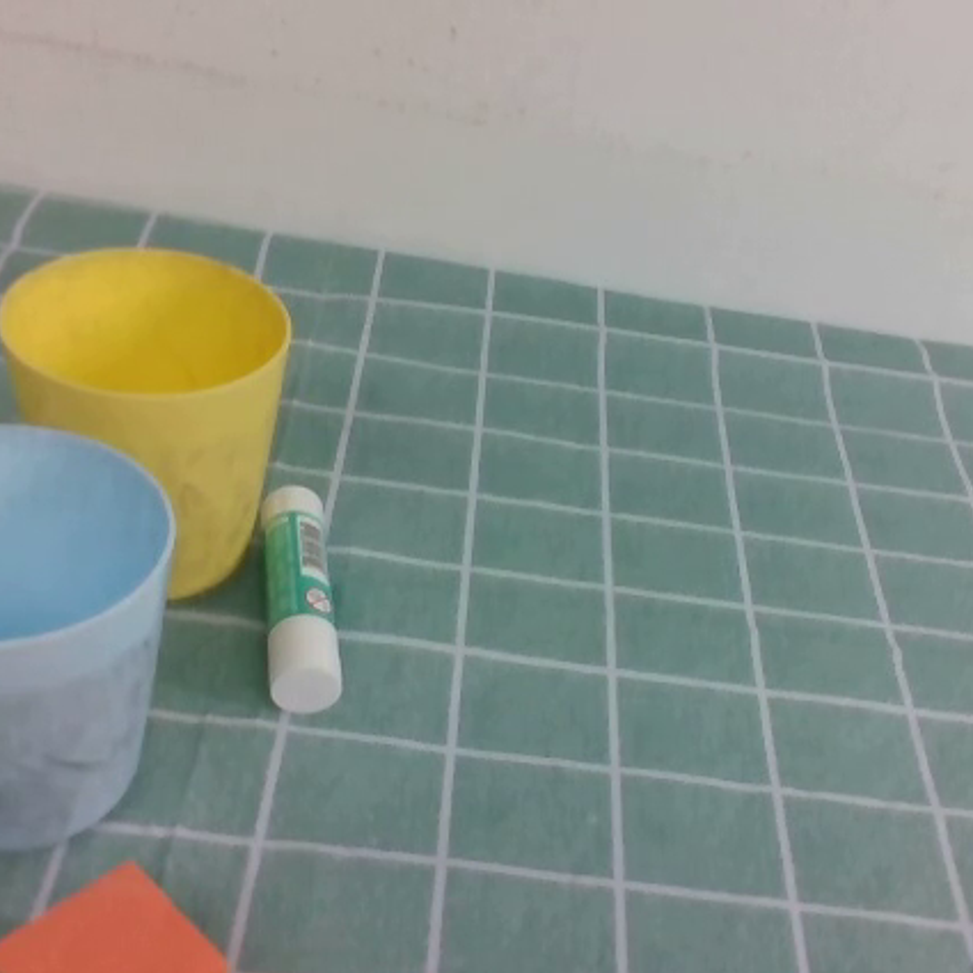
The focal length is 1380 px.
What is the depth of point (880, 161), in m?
0.59
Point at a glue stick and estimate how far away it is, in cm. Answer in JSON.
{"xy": [305, 681], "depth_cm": 39.8}
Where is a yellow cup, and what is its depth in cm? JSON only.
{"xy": [149, 353], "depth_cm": 43.7}
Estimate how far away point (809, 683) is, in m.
0.46
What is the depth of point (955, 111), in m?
0.58
